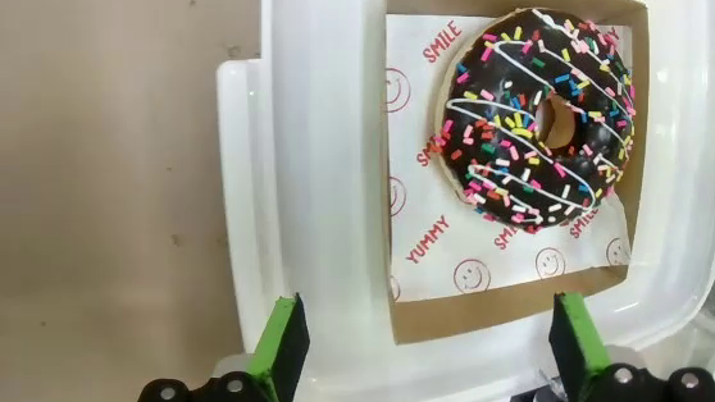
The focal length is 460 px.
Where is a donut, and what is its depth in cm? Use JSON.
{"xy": [536, 104], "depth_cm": 16.9}
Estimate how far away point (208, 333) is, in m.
0.184
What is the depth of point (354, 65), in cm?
17.9
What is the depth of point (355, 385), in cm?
20.9
